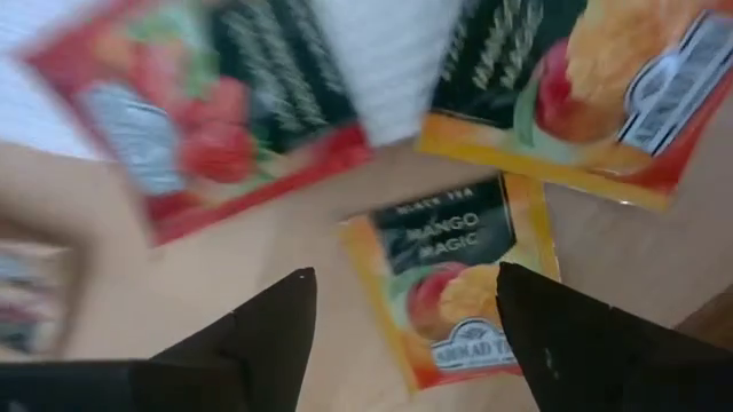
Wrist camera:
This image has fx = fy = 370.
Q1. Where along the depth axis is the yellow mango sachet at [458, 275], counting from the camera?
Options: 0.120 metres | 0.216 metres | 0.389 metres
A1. 0.120 metres

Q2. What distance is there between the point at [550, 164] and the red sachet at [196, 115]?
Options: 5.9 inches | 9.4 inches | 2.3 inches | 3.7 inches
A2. 3.7 inches

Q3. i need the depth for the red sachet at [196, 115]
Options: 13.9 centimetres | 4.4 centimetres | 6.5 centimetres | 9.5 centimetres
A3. 9.5 centimetres

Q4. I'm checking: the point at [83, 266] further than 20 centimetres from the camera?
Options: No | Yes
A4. No

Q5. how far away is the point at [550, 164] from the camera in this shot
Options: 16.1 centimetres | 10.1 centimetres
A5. 10.1 centimetres

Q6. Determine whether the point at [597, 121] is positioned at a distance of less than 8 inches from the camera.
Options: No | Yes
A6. Yes

